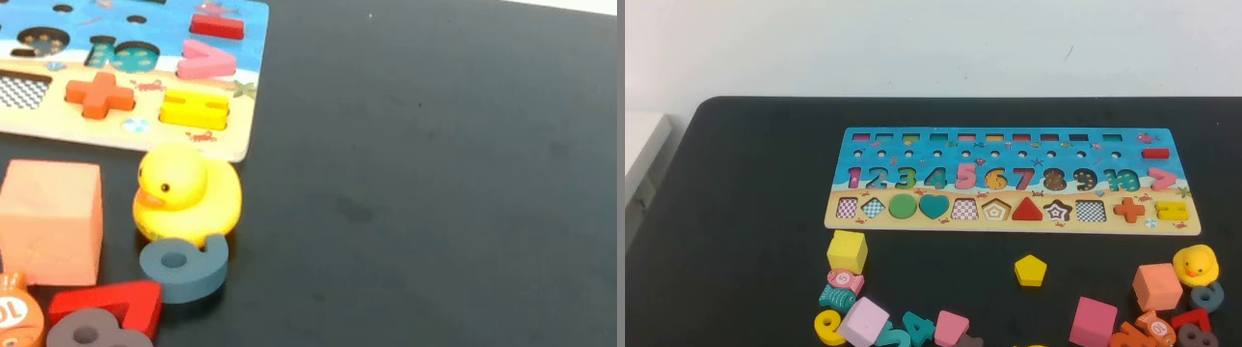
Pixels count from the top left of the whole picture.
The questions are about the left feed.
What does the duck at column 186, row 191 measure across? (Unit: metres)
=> I'd say 0.037 metres.
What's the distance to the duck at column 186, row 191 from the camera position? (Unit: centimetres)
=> Around 26.1 centimetres.
